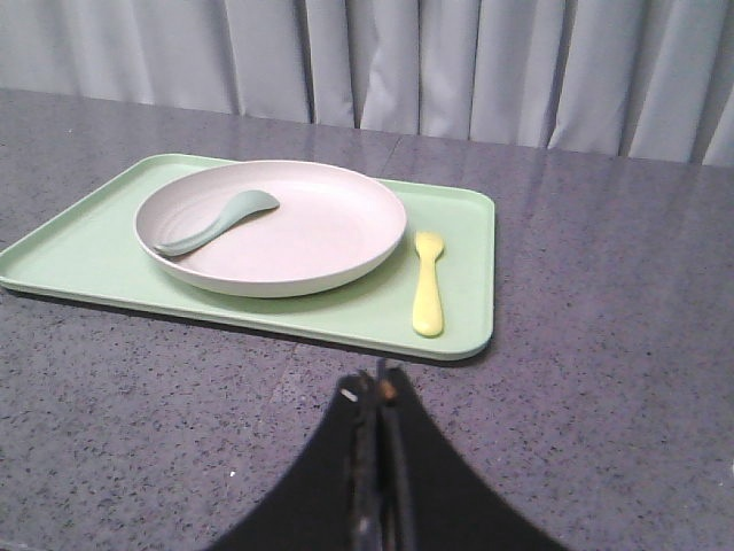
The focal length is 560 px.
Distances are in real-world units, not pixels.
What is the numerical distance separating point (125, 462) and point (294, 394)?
0.10 meters

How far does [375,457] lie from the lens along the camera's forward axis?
0.301 feet

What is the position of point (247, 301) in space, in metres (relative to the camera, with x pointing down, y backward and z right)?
(0.029, -0.421, -0.087)

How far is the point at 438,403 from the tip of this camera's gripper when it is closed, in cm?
23.6

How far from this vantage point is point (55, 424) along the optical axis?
1.039 feet

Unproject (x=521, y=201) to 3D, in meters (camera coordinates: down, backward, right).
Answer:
(-0.064, -0.600, 0.167)

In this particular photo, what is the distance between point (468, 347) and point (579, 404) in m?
0.07

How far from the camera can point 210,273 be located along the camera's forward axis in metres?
0.45

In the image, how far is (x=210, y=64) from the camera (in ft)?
2.58

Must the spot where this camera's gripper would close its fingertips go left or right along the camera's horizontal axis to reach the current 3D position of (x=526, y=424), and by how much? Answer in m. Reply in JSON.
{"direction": "right", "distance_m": 0.092}

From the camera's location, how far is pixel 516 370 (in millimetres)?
370

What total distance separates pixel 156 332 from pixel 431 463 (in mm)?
345

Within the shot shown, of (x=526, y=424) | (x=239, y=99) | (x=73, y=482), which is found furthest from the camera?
(x=239, y=99)

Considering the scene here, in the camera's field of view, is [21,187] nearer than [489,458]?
No

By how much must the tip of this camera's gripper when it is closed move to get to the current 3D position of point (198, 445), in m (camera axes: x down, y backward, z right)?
(0.067, -0.191, -0.092)

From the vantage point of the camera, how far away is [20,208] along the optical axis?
1.762 feet

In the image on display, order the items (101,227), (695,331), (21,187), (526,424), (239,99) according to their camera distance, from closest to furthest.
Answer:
(526,424), (695,331), (101,227), (21,187), (239,99)

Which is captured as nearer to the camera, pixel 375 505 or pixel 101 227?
pixel 375 505

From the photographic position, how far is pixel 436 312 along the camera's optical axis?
0.41m

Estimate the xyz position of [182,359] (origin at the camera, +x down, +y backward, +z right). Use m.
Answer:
(0.063, -0.366, -0.116)

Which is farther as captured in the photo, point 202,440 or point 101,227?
point 101,227

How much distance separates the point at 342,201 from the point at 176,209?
156mm

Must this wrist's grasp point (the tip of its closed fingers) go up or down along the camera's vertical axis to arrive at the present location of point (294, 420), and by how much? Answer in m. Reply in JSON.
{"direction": "down", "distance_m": 0.059}

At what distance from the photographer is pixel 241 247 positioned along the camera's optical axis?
484 mm

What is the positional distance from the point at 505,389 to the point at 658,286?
0.20 meters

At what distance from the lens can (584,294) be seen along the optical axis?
0.45m

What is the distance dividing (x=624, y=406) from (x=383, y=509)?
1.003ft
